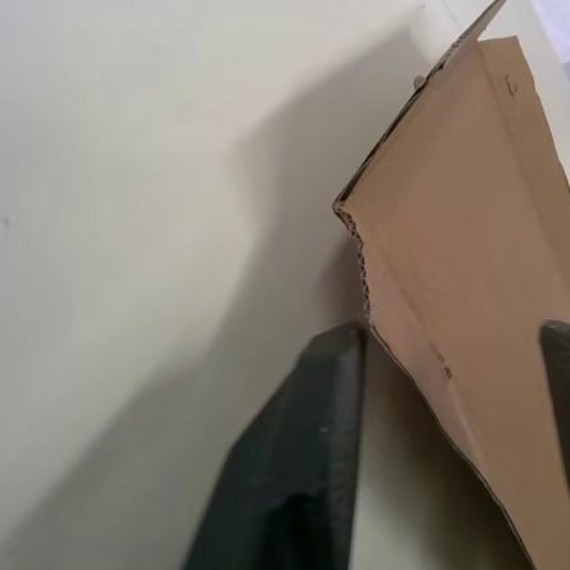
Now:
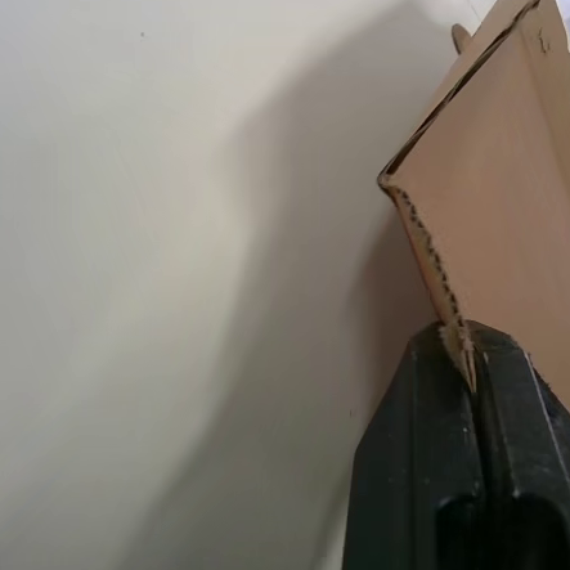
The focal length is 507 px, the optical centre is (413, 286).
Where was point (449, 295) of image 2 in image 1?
moved
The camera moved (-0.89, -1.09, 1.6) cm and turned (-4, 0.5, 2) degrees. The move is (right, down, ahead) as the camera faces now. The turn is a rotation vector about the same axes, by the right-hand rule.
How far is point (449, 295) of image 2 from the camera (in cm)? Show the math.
In image 1: it moved, so can't triangulate
Depth by eye ≈ 8.1 cm
